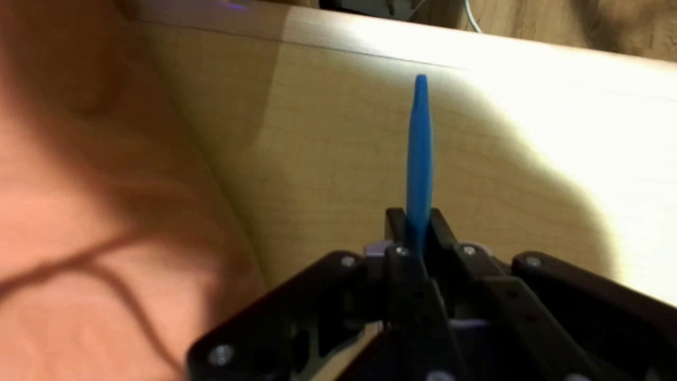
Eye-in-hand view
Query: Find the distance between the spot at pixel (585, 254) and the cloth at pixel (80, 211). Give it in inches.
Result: ~10.6 inches
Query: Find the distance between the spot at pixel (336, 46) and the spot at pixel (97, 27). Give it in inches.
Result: ~4.7 inches
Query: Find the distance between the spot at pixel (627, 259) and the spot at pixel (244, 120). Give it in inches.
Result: ~9.3 inches
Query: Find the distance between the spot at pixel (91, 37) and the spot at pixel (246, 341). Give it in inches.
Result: ~6.6 inches
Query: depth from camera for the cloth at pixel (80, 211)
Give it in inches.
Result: ~7.1 inches
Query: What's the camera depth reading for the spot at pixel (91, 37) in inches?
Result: ~7.0 inches
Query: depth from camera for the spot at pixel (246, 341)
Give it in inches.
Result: ~3.4 inches
